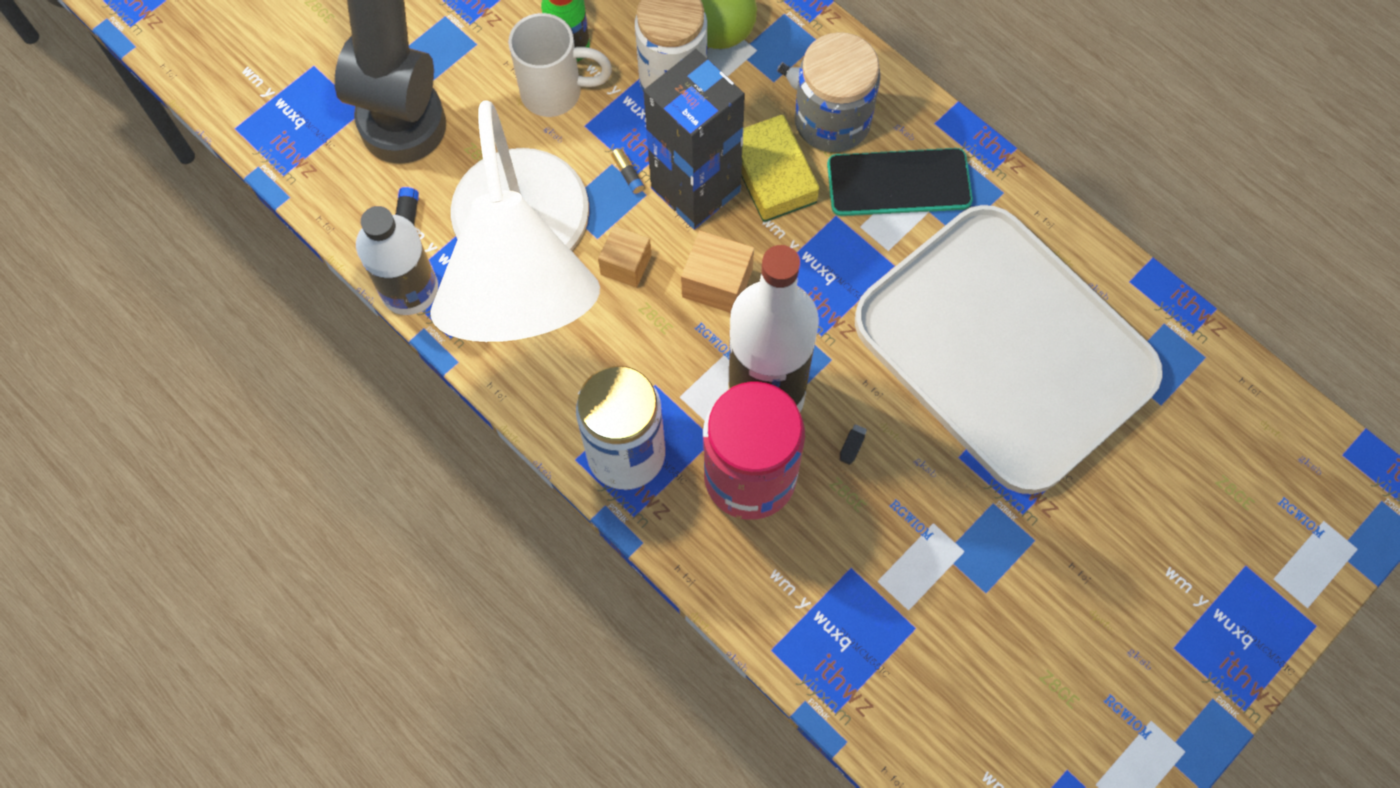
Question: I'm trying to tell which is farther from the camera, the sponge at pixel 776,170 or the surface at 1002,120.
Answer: The surface at 1002,120

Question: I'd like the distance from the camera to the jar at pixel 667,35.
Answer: Roughly 1.4 m

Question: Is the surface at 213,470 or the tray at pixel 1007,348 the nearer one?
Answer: The tray at pixel 1007,348

